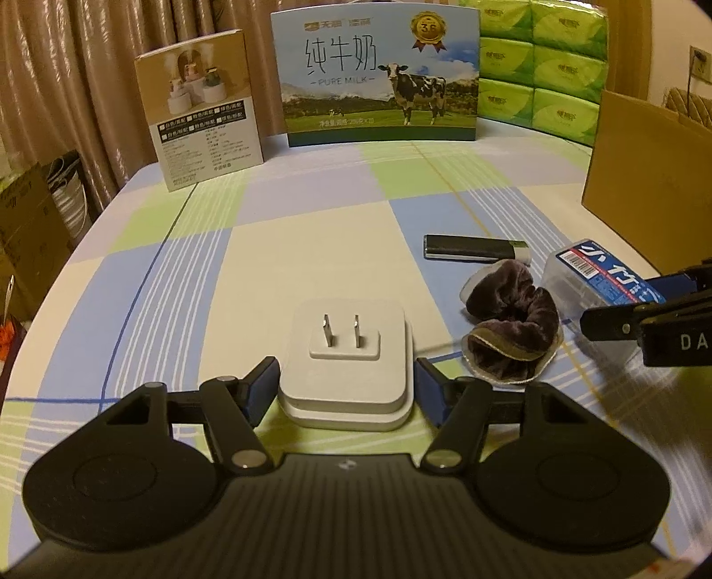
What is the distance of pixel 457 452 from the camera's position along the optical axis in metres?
0.06

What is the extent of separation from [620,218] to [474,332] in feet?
0.75

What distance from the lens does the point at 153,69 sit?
0.883 ft

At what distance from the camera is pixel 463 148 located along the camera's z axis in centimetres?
40.0

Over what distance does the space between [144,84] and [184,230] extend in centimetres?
18.9

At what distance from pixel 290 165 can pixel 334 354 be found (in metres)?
0.31

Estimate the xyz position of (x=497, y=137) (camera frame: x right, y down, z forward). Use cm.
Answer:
(23.2, -22.4, 43.8)

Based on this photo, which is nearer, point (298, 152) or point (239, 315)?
point (239, 315)

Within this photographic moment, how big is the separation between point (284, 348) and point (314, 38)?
377 millimetres

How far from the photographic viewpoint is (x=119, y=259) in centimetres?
26.7

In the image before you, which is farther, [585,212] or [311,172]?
[311,172]

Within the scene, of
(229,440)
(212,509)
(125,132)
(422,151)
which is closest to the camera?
(212,509)

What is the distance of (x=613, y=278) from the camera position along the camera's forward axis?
0.500 ft

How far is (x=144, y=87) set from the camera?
27.9 cm

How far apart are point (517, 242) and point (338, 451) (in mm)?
191

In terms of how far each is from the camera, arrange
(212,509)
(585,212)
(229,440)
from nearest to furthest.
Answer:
1. (212,509)
2. (229,440)
3. (585,212)

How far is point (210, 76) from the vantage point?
0.998 ft

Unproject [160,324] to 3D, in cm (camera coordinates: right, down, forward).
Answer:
(-12.9, 2.9, 20.3)

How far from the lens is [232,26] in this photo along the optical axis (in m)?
0.89

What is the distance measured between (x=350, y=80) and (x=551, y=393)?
422 millimetres

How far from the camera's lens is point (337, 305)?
163mm

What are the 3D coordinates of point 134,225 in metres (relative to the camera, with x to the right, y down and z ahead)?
(-0.240, -0.065, 0.316)
